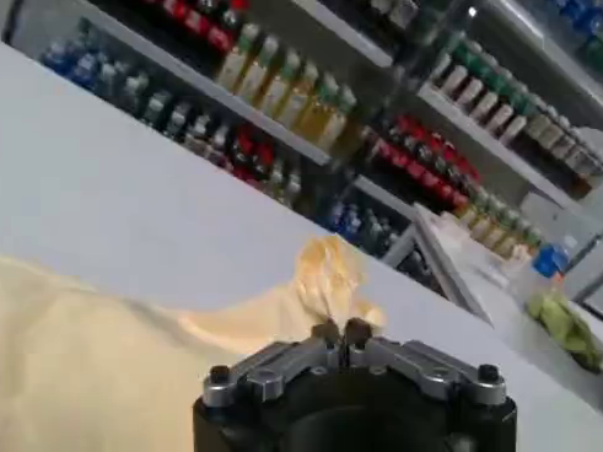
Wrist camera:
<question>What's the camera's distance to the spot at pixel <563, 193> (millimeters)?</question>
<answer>1501 mm</answer>
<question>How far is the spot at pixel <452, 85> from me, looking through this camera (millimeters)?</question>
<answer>1310 mm</answer>
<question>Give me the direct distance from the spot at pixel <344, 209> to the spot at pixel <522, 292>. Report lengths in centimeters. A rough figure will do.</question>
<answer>71 cm</answer>
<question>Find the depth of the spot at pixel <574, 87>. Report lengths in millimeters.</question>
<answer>1419 mm</answer>
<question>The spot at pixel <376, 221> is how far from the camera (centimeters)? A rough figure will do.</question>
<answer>155 cm</answer>
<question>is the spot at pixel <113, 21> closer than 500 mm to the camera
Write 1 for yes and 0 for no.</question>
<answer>0</answer>
